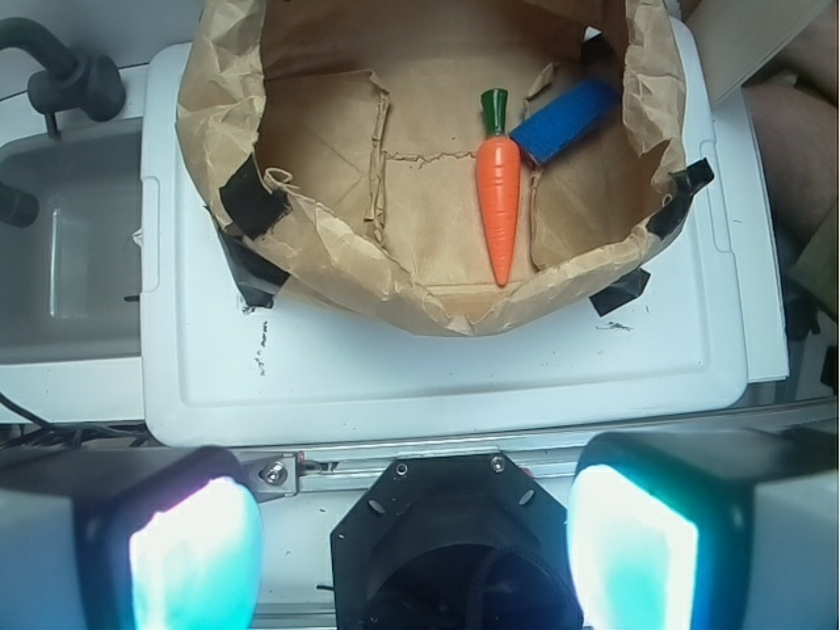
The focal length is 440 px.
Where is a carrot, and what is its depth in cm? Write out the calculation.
Position in the image: (499, 204)
Edge pixels: (493, 278), (502, 89)
Apparent size = sqrt((502 - 493)**2 + (278 - 89)**2) = 189 px
Physical size ~ 12.5 cm
Depth = focal length * physical size / apparent size = 440 * 12.5 / 189 = 29.1 cm
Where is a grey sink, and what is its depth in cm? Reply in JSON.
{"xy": [67, 264], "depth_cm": 36.8}
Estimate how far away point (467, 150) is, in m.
0.300
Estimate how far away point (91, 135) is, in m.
0.319
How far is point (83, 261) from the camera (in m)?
0.368
